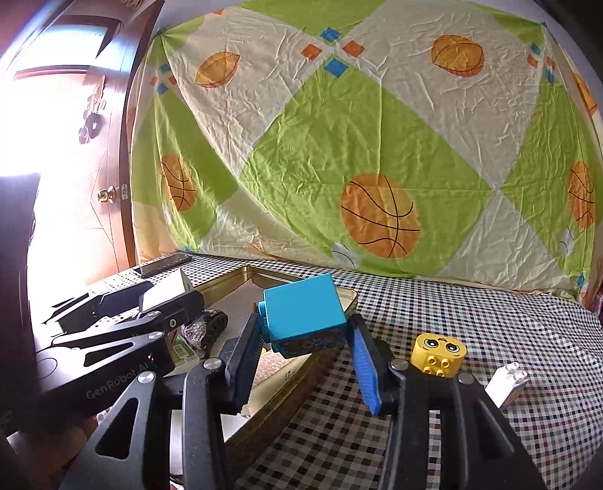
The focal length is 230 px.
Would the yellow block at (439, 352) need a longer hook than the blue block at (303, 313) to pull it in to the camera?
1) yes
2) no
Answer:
1)
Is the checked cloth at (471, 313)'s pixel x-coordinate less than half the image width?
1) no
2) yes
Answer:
1)
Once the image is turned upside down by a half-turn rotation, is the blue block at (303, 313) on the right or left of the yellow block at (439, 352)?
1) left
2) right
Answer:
2)
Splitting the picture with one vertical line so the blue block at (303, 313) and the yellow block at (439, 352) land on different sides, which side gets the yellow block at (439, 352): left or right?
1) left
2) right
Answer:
2)
